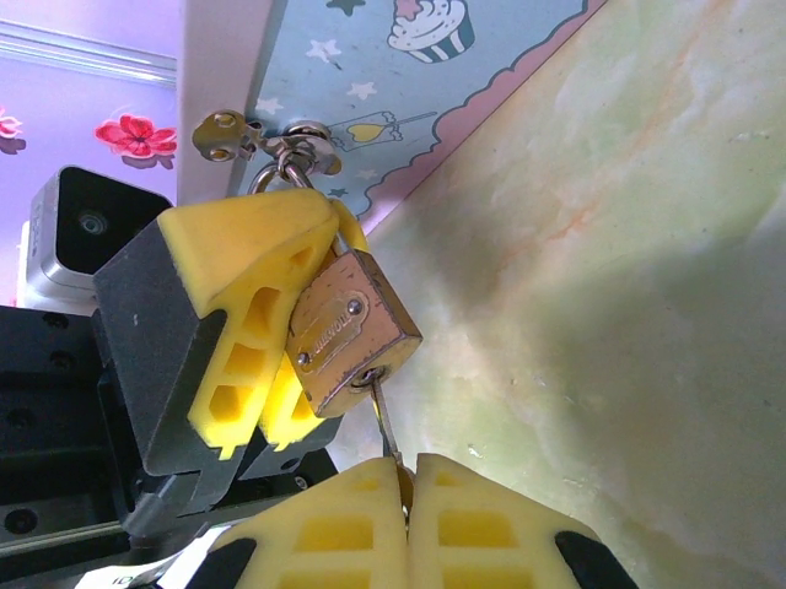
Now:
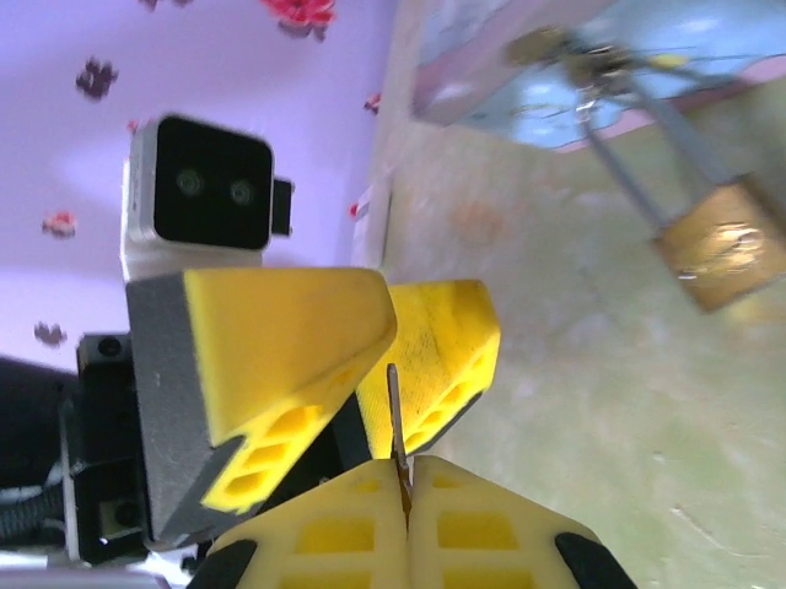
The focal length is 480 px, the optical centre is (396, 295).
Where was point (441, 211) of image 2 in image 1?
hidden
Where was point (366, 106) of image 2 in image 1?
hidden
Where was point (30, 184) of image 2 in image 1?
out of view
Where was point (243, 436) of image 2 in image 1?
moved
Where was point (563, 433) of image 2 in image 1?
hidden
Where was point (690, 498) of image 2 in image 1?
[505, 483]
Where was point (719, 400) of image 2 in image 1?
[499, 360]
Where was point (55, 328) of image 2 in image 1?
out of view
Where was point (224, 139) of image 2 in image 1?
moved
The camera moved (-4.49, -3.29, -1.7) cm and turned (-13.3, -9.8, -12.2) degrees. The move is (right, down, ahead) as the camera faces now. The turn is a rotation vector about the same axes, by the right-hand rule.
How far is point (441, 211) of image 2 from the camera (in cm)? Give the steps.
In image 1: hidden, so can't triangulate
Estimated depth ≈ 37.1 cm
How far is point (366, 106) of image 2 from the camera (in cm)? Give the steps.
In image 1: hidden, so can't triangulate
Estimated depth ≈ 77.1 cm
